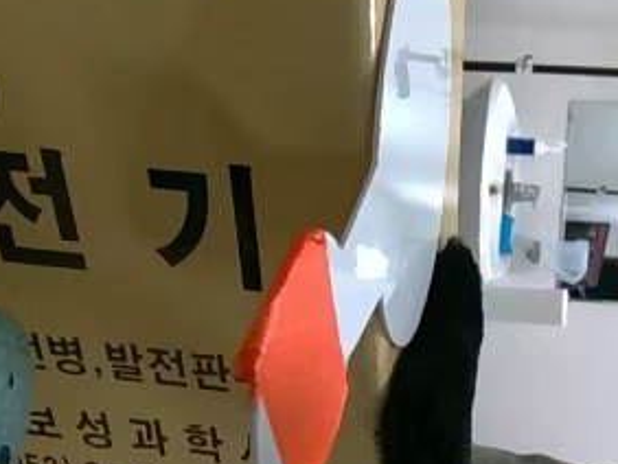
Not the pixel distance, the real one: how far is the spot at (106, 154) from the spot at (500, 189)? In m, please. Tell me briefly. Around 2.3 meters, point to point.
From the camera, how far is the spot at (182, 3)? In m, please. Tell me briefly. Roughly 0.1 meters.
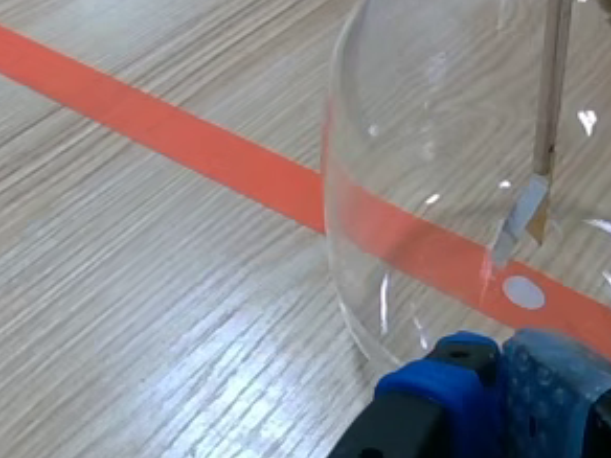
From the camera, how far is the spot at (256, 32)? In m, please. Tell me briefly. Roughly 0.3 meters.
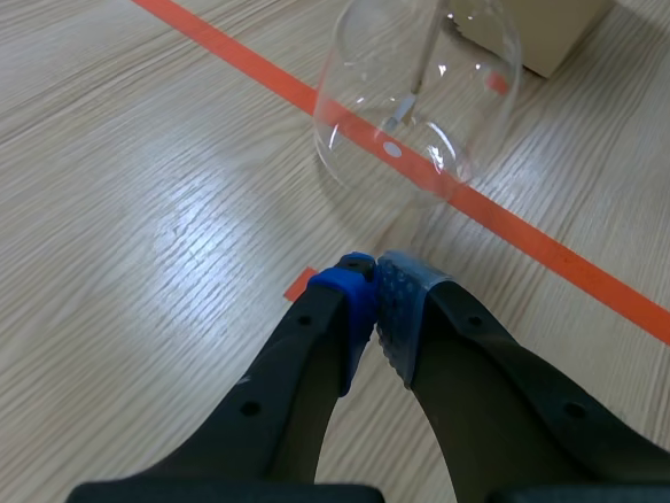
From the camera, how far is the flask seen at (418, 98)? In m, please. Tell me briefly. Roughly 0.2 meters.
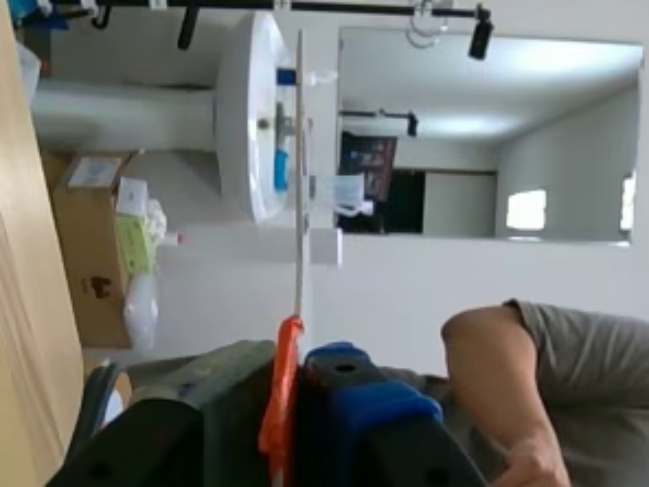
From the camera, how far is the spot at (408, 152)? In m, please. Tell me briefly. Roughly 2.6 meters.
